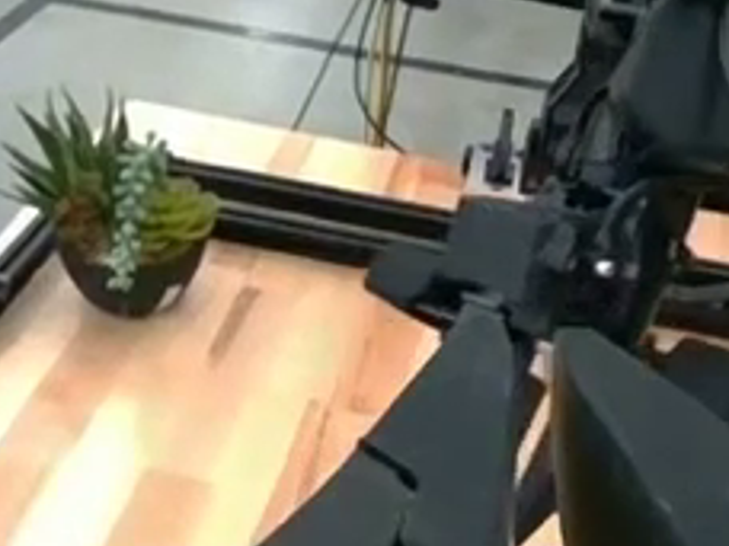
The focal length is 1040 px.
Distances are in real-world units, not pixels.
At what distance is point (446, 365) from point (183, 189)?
63.4cm

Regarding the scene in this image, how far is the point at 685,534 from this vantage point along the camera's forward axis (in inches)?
2.58

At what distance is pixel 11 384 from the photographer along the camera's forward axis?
658mm

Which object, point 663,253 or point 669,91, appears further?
point 663,253

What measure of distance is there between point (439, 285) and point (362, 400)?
0.243m

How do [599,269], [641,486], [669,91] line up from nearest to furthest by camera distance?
[641,486]
[669,91]
[599,269]

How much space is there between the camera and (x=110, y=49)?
9.565 ft

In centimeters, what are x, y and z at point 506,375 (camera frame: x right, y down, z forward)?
(1.3, 0.9, 9.2)

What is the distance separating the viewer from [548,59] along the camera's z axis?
3137mm

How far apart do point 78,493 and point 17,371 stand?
110 mm

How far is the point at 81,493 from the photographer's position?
1.956 ft

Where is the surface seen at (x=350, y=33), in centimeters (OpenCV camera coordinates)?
(-3.9, -73.6, 314.4)

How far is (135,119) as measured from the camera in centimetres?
92.5

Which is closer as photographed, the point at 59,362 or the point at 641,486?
the point at 641,486

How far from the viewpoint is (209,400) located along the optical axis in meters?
0.662

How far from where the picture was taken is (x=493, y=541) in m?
0.066

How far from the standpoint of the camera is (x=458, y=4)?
11.183 feet

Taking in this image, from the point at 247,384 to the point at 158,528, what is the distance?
0.400ft

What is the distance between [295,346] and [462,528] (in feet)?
2.122

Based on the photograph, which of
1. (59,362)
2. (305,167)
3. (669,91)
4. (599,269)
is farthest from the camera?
(305,167)

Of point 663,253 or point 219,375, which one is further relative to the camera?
point 219,375

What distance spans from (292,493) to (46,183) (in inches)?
10.17

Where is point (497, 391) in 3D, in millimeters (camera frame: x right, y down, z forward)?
(11, 10, 88)
